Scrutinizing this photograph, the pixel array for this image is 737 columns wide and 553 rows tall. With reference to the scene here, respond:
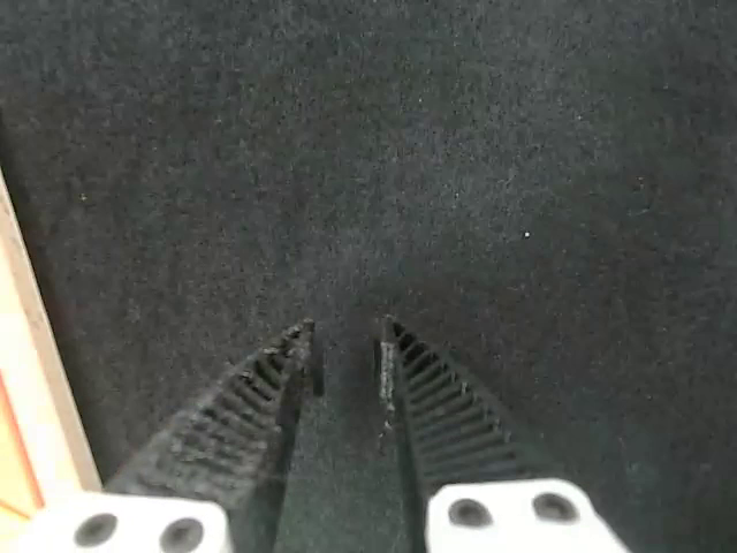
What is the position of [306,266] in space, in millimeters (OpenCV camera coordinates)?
(-20, -3, 140)

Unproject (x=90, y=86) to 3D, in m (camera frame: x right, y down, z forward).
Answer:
(-0.078, -0.050, 0.138)

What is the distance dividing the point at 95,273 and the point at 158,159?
0.114 ft

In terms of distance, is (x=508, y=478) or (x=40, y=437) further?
(x=40, y=437)

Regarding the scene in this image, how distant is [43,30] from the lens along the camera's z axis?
138 millimetres

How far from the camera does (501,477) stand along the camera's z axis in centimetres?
8.4

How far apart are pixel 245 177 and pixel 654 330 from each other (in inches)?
4.66

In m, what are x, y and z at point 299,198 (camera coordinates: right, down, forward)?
(-0.022, -0.021, 0.140)

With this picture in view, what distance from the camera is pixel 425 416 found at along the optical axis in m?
0.098

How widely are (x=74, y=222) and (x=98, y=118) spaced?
29 mm

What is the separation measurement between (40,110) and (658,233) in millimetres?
169

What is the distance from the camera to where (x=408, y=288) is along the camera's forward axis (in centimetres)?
14.1

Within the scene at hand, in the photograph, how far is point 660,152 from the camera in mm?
141

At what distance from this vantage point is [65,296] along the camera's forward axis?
13.9 cm

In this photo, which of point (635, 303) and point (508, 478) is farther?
point (635, 303)

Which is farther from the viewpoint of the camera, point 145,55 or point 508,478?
point 145,55

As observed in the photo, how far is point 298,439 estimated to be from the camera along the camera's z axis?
141mm

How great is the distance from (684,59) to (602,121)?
0.028 meters

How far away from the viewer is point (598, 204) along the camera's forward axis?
0.464 feet

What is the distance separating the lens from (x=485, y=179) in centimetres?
14.1
